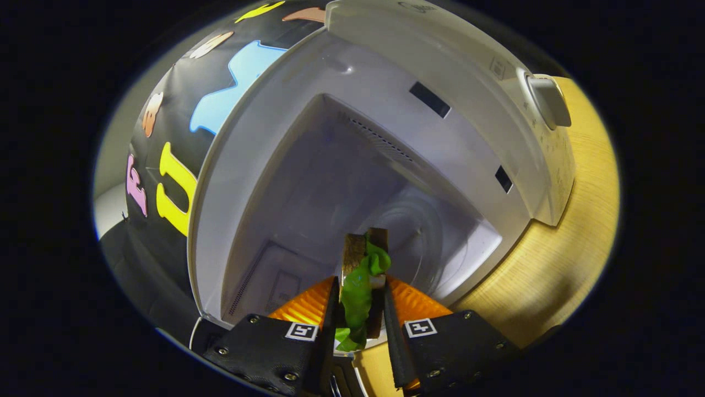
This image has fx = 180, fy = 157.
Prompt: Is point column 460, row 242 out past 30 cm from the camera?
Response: no

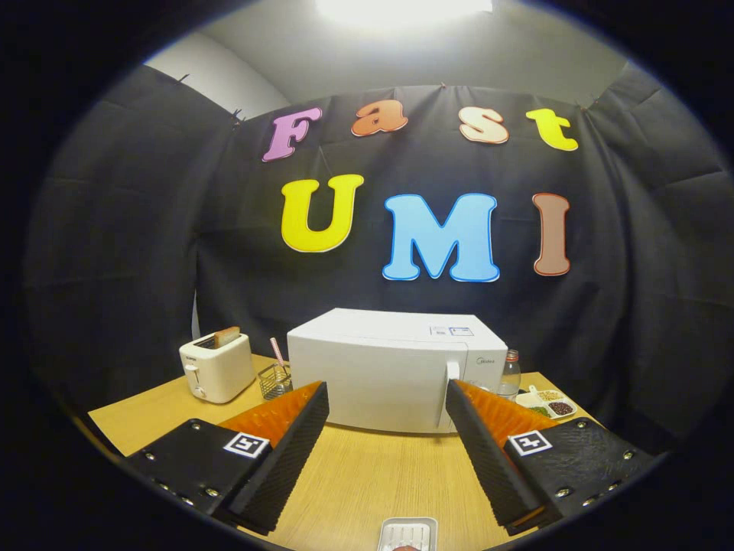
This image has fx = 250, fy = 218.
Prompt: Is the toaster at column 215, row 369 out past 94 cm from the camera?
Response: no

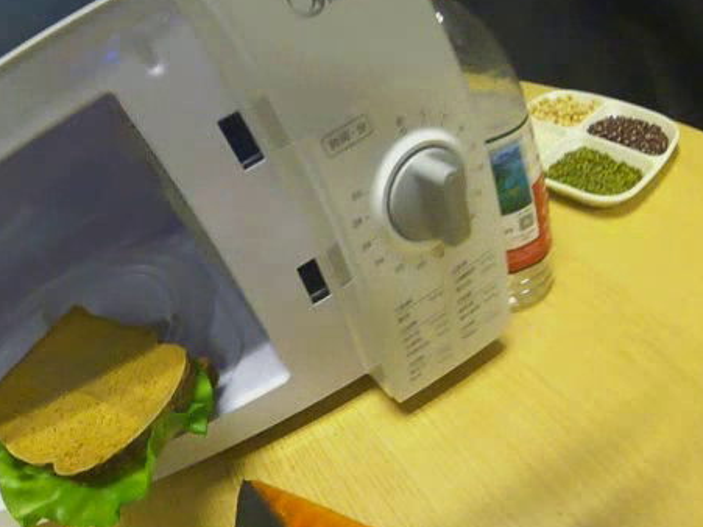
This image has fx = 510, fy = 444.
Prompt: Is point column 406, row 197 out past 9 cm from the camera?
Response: yes

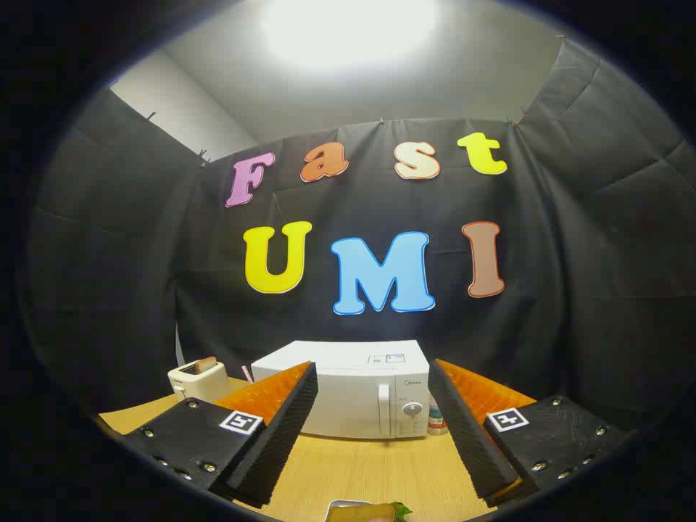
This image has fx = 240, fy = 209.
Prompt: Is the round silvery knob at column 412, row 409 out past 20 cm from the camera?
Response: yes

